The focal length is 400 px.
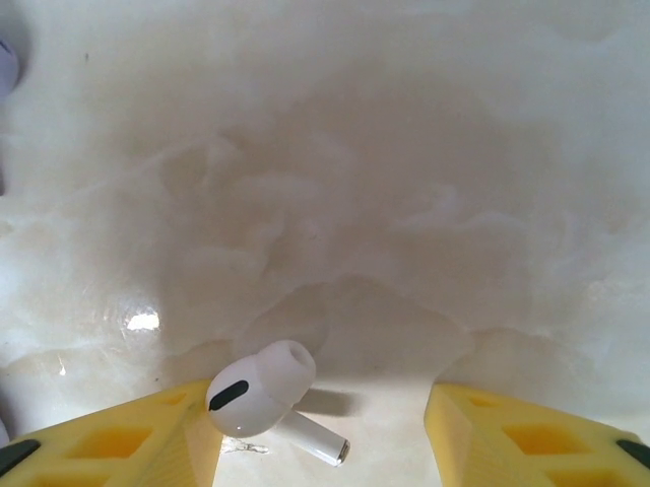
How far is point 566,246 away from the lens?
0.08 m

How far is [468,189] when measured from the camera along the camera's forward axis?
2.85 inches

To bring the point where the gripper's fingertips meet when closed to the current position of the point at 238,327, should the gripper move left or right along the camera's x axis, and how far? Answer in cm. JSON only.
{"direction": "left", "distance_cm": 1.9}

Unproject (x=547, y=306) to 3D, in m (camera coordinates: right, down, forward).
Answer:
(0.045, 0.012, 0.081)

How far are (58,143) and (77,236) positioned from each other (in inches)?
0.71

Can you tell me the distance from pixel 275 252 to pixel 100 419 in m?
0.04

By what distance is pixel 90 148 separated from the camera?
0.07 metres

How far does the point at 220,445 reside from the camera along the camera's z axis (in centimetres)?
9.4

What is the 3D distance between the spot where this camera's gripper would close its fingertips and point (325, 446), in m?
0.01

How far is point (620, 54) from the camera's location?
6.4 cm

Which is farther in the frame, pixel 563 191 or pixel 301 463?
pixel 301 463

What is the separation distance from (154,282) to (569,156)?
0.270ft

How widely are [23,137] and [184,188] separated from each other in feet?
0.10

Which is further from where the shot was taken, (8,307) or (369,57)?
(8,307)

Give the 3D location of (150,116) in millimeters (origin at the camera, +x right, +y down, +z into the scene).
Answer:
(-30, -23, 69)

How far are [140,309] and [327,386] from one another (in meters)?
0.04

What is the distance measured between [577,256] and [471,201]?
0.080 ft

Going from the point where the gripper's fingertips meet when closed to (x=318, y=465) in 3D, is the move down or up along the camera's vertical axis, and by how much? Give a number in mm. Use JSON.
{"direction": "down", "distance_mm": 19}

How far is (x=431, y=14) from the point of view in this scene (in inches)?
2.45

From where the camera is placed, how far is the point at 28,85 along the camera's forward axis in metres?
0.07

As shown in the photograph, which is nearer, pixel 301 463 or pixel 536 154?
pixel 536 154

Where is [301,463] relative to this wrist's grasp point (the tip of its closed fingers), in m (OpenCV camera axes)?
(-0.007, 0.019, 0.006)

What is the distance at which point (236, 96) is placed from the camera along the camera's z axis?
0.222ft

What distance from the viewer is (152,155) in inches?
2.83

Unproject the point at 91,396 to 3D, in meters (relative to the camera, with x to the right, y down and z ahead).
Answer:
(-0.055, 0.035, 0.094)
